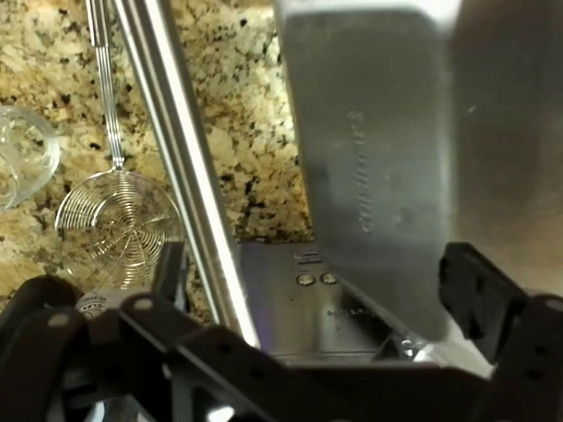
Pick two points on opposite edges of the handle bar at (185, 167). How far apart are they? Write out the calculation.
True size ≈ 1.6 cm
Endpoints: (168, 173), (210, 161)
Apparent size = √((210 − 168)² + (173 − 161)²) = 44 px
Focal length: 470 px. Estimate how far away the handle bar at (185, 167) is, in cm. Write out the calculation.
Distance = focal length × true size ÷ apparent size = 470 × 1.6 ÷ 44 = 17.1 cm
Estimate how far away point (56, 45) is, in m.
0.45
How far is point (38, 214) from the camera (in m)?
0.55
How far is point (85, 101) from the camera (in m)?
0.48
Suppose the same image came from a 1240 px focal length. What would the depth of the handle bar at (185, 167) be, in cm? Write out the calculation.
Distance = focal length × true size ÷ apparent size = 1240 × 1.6 ÷ 44 = 45.1 cm
